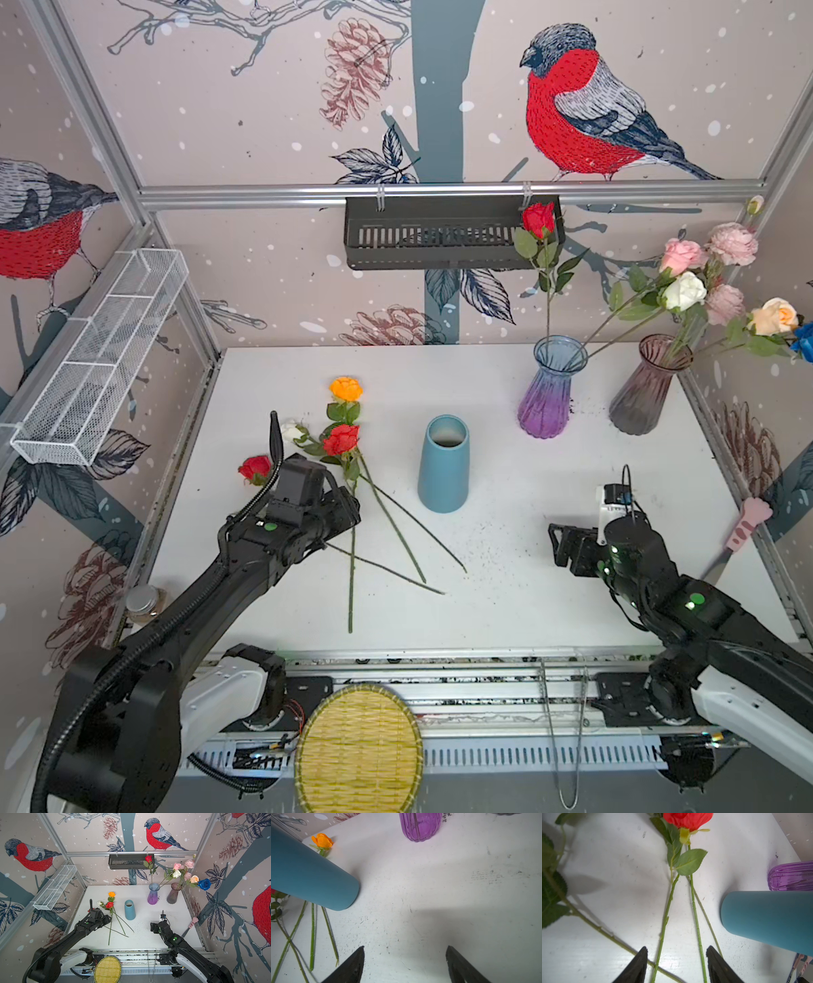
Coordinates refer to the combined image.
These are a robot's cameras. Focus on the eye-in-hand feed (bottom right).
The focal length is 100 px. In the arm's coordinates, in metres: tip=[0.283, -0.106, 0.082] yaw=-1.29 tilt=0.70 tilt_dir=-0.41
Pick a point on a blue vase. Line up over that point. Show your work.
Blue vase: pixel (769, 919)
Where the gripper would land: (655, 931)
Gap right in the picture ≈ 0.155 m
Gap up in the picture ≈ 0.018 m
Picture right, in the arm's axes = (cos(yaw), sin(yaw)) = (cos(-1.29), sin(-1.29)) = (0.277, -0.961)
Picture up, in the arm's axes = (-sin(yaw), cos(yaw)) = (0.961, 0.277)
Move = gap right × picture right + gap up × picture up = 0.155 × (0.277, -0.961) + 0.018 × (0.961, 0.277) = (0.060, -0.144) m
Target = tip + move = (0.283, -0.106) + (0.060, -0.144) = (0.343, -0.250) m
Distance to move = √(0.060² + (-0.144)²) = 0.156 m
Lined up to begin with (within 0.02 m)? 0.156 ≥ 0.02, so no
